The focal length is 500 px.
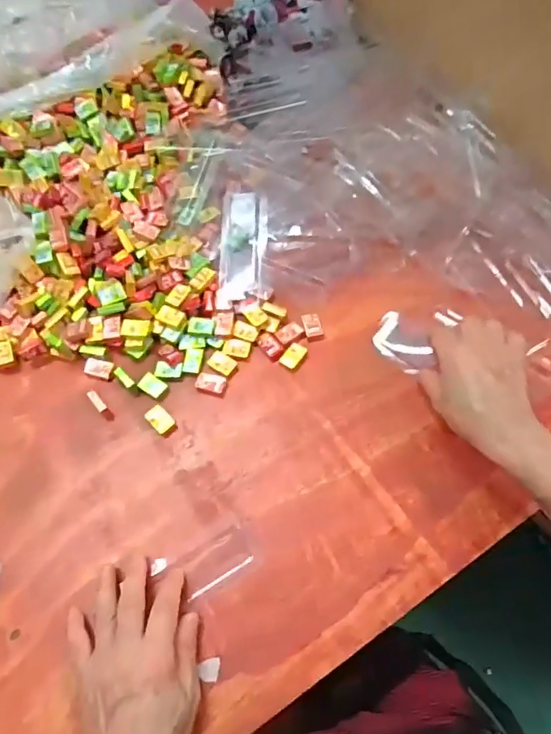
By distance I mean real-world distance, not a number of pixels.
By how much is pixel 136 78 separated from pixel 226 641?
2.056 feet

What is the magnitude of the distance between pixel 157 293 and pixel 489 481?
1.133ft

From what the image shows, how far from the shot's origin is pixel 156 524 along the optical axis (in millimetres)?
407

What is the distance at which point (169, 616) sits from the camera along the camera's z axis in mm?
353

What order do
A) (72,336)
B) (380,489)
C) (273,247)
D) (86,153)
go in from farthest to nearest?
(86,153) > (273,247) > (72,336) > (380,489)

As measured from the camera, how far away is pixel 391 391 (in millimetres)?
447

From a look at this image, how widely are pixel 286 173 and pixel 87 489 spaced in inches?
14.67

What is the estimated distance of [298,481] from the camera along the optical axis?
0.42 m

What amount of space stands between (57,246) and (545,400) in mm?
486

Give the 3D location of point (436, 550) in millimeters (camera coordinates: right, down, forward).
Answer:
(126, 144, 390)

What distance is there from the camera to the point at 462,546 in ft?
1.28

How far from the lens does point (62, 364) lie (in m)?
0.49

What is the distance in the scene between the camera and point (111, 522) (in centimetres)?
40.7

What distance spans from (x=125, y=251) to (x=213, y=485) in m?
0.26

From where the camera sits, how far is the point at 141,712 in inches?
12.09

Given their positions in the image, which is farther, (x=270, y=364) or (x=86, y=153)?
(x=86, y=153)

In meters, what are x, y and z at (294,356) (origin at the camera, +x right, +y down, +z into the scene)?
(0.018, -0.010, 0.474)

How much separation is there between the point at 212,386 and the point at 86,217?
0.23m

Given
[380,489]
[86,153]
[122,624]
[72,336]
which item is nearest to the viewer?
[122,624]

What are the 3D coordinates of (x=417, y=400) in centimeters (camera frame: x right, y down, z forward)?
(12.5, 2.9, 43.6)

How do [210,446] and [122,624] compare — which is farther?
[210,446]

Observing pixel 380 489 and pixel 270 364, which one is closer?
pixel 380 489

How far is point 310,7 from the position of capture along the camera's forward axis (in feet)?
2.12
